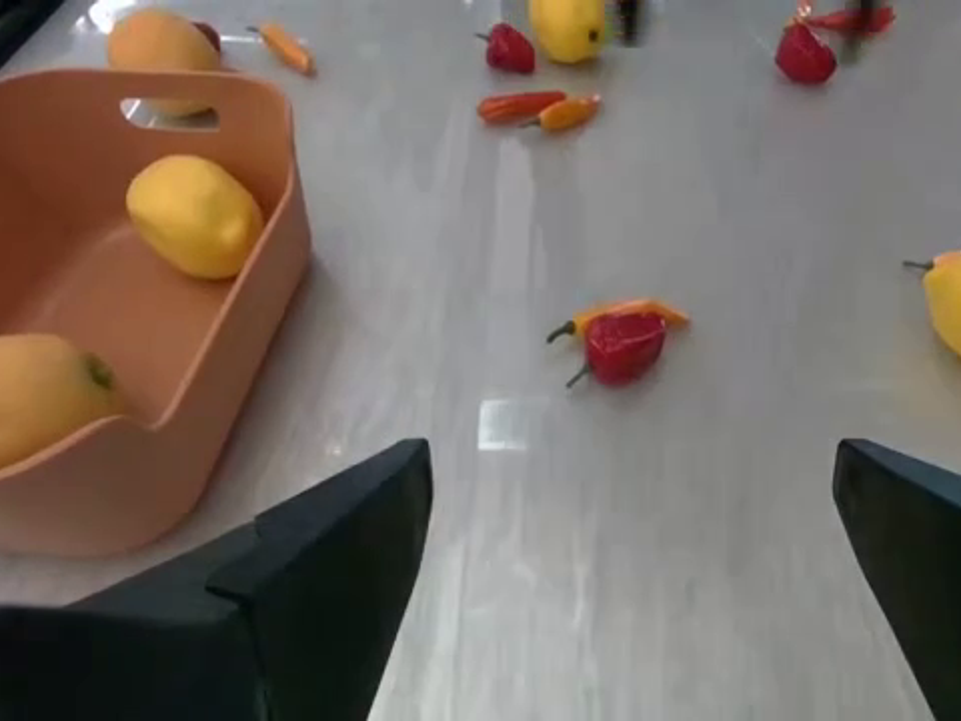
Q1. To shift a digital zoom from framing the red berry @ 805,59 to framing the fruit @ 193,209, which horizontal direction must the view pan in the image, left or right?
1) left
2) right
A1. 1

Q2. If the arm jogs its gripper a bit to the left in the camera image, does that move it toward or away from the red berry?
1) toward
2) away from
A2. 2

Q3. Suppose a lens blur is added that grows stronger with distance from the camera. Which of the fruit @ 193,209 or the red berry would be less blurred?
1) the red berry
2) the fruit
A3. 2

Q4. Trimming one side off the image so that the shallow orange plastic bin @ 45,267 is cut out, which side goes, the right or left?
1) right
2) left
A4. 2

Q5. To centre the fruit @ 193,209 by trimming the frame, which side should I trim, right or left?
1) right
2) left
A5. 1

